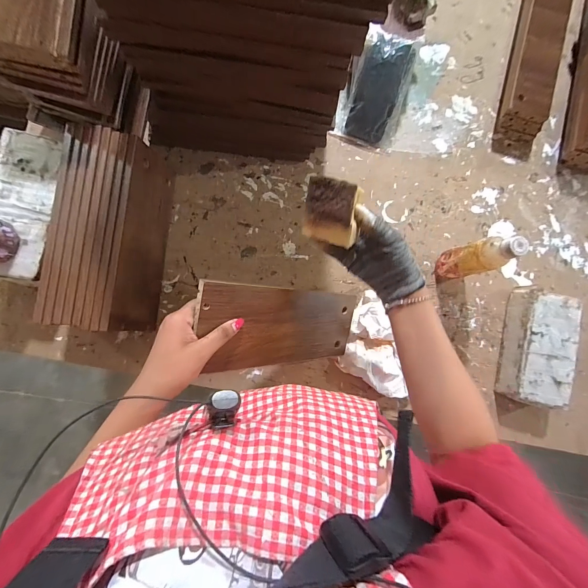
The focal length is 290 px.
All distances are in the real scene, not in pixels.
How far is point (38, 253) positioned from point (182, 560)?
0.462m

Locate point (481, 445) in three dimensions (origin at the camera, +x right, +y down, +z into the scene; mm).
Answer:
(223, 180, 346)

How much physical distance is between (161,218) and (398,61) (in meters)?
0.511

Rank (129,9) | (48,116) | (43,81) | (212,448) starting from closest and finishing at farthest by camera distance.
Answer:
1. (212,448)
2. (129,9)
3. (43,81)
4. (48,116)

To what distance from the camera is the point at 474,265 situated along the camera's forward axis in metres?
0.488

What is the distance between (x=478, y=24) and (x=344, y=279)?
0.656 m

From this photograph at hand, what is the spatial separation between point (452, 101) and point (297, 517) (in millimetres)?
795

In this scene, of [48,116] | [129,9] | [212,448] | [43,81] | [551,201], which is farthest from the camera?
[551,201]

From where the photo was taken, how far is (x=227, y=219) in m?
0.562

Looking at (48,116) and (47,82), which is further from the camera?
(48,116)

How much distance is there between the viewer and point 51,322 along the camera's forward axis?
0.403 m

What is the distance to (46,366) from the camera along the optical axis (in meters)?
1.317

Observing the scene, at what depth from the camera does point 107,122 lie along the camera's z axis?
1.593 ft

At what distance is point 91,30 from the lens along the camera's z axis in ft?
1.277

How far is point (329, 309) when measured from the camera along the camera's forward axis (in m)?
0.492

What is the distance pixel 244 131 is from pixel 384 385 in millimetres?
550

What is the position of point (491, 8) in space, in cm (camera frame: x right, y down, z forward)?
(44.3, -64.2, 65.4)

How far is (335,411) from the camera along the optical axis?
9.80 inches

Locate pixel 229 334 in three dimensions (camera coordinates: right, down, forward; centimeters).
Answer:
(-7.7, 4.8, 34.4)

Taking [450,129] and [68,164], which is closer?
[68,164]

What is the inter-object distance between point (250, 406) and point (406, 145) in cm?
61.0

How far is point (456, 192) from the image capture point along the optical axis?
2.021ft

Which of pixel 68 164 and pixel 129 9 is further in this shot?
pixel 68 164
